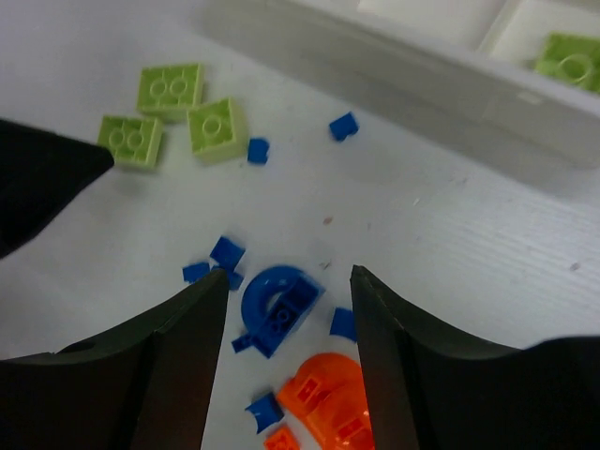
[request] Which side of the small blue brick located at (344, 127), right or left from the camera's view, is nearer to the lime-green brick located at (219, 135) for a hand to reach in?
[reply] Left
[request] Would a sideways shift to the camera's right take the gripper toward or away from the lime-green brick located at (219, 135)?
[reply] Away from
